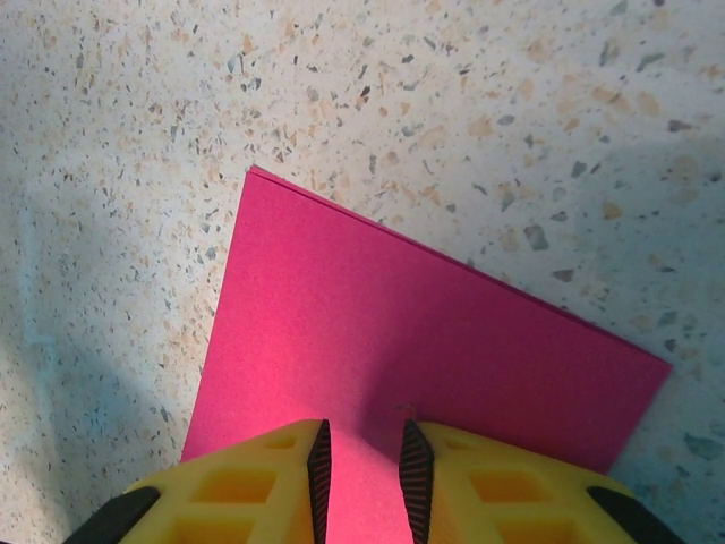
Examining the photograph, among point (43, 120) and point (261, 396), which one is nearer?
point (261, 396)

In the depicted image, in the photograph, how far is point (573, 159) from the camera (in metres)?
0.072

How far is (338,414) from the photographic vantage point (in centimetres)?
10.2

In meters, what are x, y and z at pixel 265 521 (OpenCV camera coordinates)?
(-0.013, 0.031, 0.056)

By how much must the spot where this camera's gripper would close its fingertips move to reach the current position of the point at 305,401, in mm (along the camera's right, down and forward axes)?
(-16, -4, 14)

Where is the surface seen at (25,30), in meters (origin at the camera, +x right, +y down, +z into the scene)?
(-0.123, -0.089, 0.159)

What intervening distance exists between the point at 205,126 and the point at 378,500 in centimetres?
10.2

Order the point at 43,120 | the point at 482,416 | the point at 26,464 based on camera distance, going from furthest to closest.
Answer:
the point at 26,464, the point at 43,120, the point at 482,416

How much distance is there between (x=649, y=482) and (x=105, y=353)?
0.529ft

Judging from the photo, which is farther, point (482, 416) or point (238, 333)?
point (238, 333)

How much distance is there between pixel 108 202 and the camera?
0.144 meters

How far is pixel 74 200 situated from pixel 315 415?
0.392 ft

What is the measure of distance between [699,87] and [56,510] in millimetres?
259

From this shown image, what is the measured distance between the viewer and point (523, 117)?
75mm

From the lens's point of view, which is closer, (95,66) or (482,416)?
(482,416)

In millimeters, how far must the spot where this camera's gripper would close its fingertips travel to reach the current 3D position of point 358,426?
7

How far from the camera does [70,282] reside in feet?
0.535

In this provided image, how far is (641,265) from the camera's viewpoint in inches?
2.69

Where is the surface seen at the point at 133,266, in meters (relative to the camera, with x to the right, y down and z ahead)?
(-0.073, -0.003, 0.140)

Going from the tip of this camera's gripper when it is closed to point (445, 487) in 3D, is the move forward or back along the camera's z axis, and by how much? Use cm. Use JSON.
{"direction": "back", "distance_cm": 3.0}

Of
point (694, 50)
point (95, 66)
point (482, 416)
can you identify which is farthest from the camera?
point (95, 66)

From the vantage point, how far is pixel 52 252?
0.551 feet

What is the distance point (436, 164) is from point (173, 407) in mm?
109

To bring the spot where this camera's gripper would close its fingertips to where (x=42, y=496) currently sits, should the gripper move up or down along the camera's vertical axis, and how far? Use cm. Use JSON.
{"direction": "down", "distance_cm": 6.5}

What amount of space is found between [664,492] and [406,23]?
0.304ft

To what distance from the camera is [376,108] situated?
8.9cm

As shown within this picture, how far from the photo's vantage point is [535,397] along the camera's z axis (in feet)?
0.257
